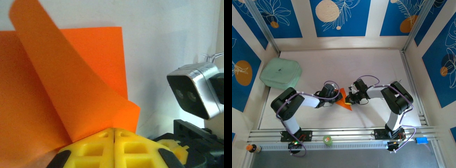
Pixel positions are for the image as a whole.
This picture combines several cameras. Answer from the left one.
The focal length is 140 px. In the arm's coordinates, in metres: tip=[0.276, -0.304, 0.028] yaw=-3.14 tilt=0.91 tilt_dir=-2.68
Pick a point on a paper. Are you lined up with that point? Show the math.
Paper: at (87, 52)
Where the gripper would land if lowered straight down: (102, 130)
Error right in the picture ~ -0.013 m
Error up in the picture ~ 0.055 m
Picture right, in the arm's axes = (cos(yaw), sin(yaw)) = (cos(-3.14), sin(-3.14)) = (-1.000, -0.002)
Picture up, in the arm's axes = (-sin(yaw), cos(yaw)) = (0.002, -1.000)
Move = error right * picture right + error up * picture up = -0.013 * (-1.000, -0.002) + 0.055 * (0.002, -1.000) = (0.013, -0.055) m
New position = tip + move = (0.276, -0.304) + (0.013, -0.055) = (0.289, -0.359) m
Distance to move = sqrt(0.013**2 + (-0.055)**2) = 0.057 m
Lined up (within 0.02 m)? 0.057 >= 0.02, so no
